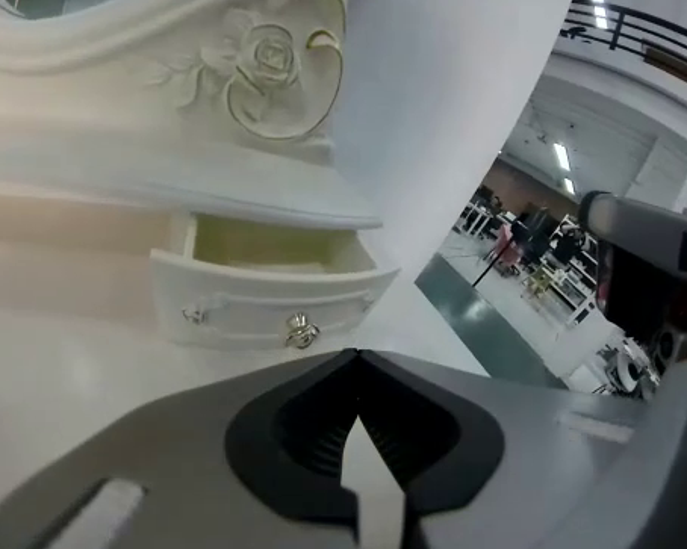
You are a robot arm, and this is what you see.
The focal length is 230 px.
[INFO] range to the drawer at (268, 292): 12.7 cm
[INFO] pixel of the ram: not visible
[INFO] the metal knob at (301, 331) / the surface at (211, 91) distance: 23.1 cm
[INFO] camera-to-surface at (320, 277) distance: 14.2 cm
